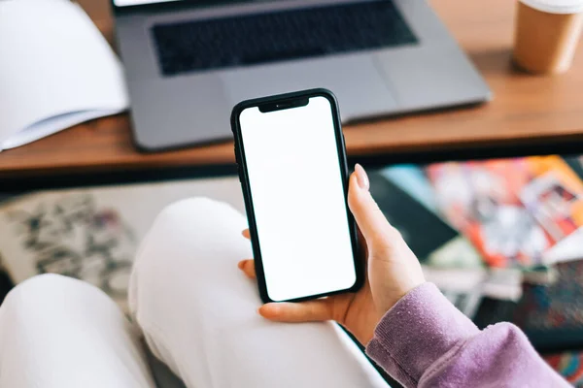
I want to know how far the laptop trackpad is from the camera. Reply in plain English. Answer: It's roughly 31.4 inches from the lens.
What's the z-distance of the smartphone from the camera? Reply in plain English. Answer: Around 26.5 inches.
From the camera, how far is pixel (122,16)? Reply in plain English. Answer: About 33.2 inches.
How much is the distance from the smartphone @ (297,196) to the laptop trackpad @ (317,74)? Reply in plain English. Answer: Around 6.4 inches.
Where along the depth axis is pixel (0,21), counting from the camera? Reply in plain English. Answer: Estimated at 31.5 inches.
Is the camera more than 48 inches away from pixel (476,125)? Yes or no? Answer: No
Can you tell how far pixel (362,312) is from the camera? Reply in plain English. Answer: I'd say 27.2 inches.
